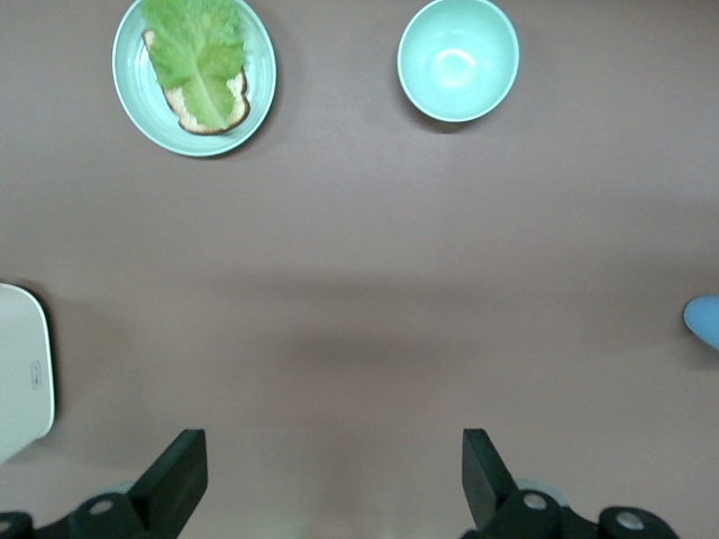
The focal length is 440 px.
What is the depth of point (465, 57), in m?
0.521
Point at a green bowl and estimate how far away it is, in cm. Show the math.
Position in the image: (457, 57)
Edges: (397, 61), (519, 61)
Size in the image = 519 - 397 = 122 px
True size ≈ 13.8 cm
Distance from the camera = focal length · true size / size in the image = 440 · 13.8 / 122 = 49.8 cm
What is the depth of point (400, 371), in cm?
61.6
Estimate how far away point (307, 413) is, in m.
0.633
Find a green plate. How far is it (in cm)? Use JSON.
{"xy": [128, 90], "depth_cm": 53.1}
